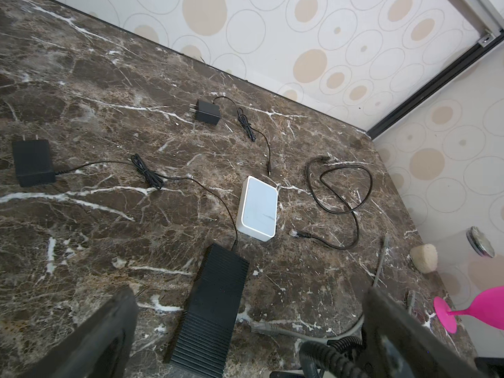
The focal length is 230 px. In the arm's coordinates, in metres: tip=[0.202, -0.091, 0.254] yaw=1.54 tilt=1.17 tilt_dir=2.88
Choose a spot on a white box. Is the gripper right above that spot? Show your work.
White box: at (257, 205)
Where the gripper would land: (142, 341)
Offset right in the image ≈ 0.147 m
Offset up in the image ≈ 0.195 m
Image right, in the arm's axes = (cos(yaw), sin(yaw)) = (cos(1.54), sin(1.54)) = (0.031, 1.000)
Image up, in the arm's axes = (-sin(yaw), cos(yaw)) = (-1.000, 0.031)
Move = offset right * image right + offset up * image up = 0.147 * (0.031, 1.000) + 0.195 * (-1.000, 0.031) = (-0.190, 0.153) m
Goal = tip + move = (0.202, -0.091) + (-0.190, 0.153) = (0.012, 0.062) m
Length of the move = sqrt((-0.190)^2 + 0.153^2) = 0.244 m
Lined up (within 0.02 m)? 0.244 >= 0.02, so no
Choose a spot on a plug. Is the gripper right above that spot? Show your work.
Plug: at (207, 111)
Where the gripper would land: (142, 341)
Offset right in the image ≈ 0.030 m
Offset up in the image ≈ 0.370 m
Image right, in the arm's axes = (cos(yaw), sin(yaw)) = (cos(1.54), sin(1.54)) = (0.031, 1.000)
Image up, in the arm's axes = (-sin(yaw), cos(yaw)) = (-1.000, 0.031)
Move = offset right * image right + offset up * image up = 0.030 * (0.031, 1.000) + 0.370 * (-1.000, 0.031) = (-0.369, 0.041) m
Goal = tip + move = (0.202, -0.091) + (-0.369, 0.041) = (-0.167, -0.050) m
Length of the move = sqrt((-0.369)^2 + 0.041^2) = 0.371 m
Lined up (within 0.02 m)? 0.371 >= 0.02, so no
